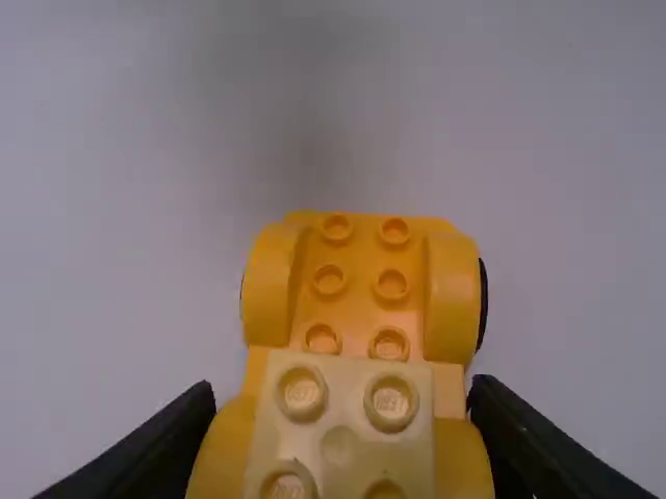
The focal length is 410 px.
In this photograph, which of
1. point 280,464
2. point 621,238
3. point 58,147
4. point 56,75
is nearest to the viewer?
point 280,464

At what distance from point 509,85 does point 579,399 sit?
130mm

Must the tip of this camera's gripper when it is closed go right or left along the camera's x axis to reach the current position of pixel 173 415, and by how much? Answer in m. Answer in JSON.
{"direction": "left", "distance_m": 0.031}

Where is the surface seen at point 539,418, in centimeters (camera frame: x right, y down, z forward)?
(3.5, 2.9, 7.2)

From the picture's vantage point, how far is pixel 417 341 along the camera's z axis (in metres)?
0.095

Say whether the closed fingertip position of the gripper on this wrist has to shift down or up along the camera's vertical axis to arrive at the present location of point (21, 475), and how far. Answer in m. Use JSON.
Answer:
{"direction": "down", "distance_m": 0.023}

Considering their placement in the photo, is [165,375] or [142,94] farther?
[142,94]

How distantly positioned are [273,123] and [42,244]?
3.78 inches

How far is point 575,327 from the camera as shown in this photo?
0.386 feet

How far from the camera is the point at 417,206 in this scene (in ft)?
0.468

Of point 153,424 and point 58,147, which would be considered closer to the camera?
point 153,424

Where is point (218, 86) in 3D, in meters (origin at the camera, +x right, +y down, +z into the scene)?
(-0.056, -0.075, 0.182)

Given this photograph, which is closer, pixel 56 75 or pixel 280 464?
pixel 280 464

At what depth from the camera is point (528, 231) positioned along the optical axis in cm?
13.6

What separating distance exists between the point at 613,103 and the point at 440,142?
0.076 metres

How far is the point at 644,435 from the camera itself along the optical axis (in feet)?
0.337

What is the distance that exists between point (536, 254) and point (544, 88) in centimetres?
8.5

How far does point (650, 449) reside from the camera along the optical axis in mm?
101

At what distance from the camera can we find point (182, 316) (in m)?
0.125

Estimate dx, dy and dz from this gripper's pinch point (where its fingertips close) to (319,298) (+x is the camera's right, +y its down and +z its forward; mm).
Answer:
(-6, -23, 6)

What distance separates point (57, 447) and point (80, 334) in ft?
0.104

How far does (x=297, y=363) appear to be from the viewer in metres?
0.078

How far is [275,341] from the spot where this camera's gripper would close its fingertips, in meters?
0.021

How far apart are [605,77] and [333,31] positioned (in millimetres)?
126

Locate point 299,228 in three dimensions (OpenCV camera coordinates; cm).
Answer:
(-1.1, -0.7, 10.7)

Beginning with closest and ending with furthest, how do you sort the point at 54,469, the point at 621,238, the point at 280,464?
the point at 280,464 → the point at 54,469 → the point at 621,238

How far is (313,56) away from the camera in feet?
0.625
